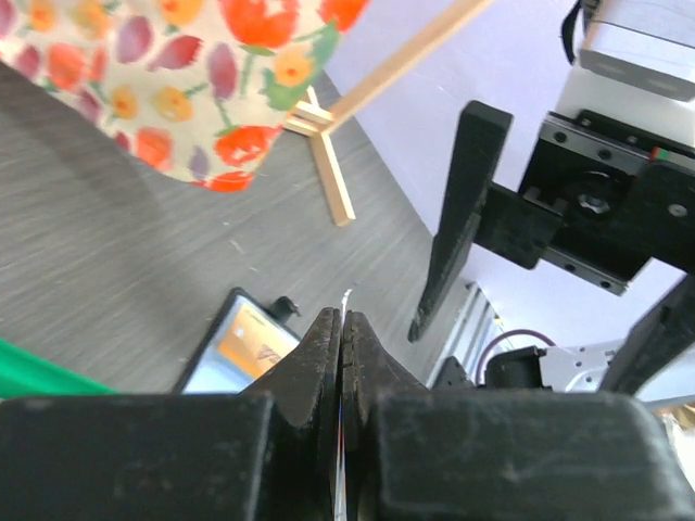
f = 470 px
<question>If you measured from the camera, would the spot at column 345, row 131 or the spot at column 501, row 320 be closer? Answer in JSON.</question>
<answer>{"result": "spot at column 345, row 131"}</answer>
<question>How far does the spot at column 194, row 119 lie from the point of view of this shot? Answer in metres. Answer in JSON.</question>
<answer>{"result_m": 0.298}</answer>
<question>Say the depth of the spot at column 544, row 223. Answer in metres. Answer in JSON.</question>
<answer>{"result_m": 0.240}</answer>
